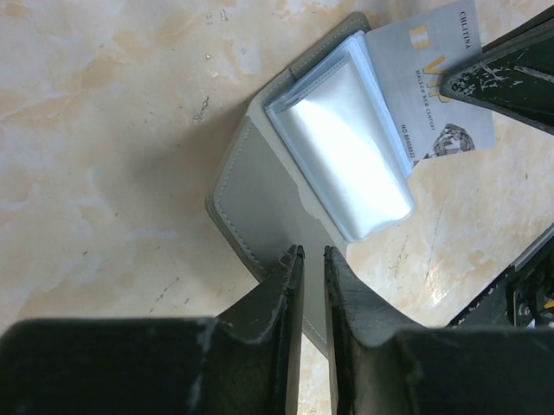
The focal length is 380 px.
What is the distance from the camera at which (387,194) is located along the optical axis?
204 mm

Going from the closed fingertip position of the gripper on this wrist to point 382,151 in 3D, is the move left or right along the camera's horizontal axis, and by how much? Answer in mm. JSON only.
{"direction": "right", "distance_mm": 42}

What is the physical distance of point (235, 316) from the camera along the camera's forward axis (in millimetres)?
82

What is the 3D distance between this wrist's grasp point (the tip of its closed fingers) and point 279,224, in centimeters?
1.9

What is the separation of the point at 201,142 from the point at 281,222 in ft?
0.17

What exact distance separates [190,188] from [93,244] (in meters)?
0.04

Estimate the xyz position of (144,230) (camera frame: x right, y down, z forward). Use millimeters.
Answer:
(-54, 10, 162)

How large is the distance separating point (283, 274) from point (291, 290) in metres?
0.01

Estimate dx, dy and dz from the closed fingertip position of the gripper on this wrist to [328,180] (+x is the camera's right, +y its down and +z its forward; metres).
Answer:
(0.012, -0.033, 0.043)

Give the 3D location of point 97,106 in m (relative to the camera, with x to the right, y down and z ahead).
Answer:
(-0.066, -0.037, 0.144)

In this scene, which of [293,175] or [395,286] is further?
[395,286]

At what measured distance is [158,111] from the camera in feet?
0.51

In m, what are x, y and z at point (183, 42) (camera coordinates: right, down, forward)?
(-0.038, -0.067, 0.155)

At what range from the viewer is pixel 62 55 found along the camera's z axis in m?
0.14

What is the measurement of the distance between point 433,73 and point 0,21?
182mm

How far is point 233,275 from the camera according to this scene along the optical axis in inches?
7.41

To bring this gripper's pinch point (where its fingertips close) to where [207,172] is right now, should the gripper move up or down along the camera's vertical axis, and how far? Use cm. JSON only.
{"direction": "up", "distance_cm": 3.5}

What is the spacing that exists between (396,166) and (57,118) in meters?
0.16

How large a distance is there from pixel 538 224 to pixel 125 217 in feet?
1.38

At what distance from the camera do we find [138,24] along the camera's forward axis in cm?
14.6

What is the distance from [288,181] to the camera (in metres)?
0.17

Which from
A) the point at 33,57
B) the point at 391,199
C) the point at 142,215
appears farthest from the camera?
the point at 391,199

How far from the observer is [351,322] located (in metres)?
0.07

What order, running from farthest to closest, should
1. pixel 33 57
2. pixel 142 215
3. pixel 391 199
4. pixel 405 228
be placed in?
pixel 405 228
pixel 391 199
pixel 142 215
pixel 33 57

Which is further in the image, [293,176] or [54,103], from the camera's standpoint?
[293,176]

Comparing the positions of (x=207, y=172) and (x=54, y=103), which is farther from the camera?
(x=207, y=172)

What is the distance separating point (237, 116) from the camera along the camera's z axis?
0.570ft
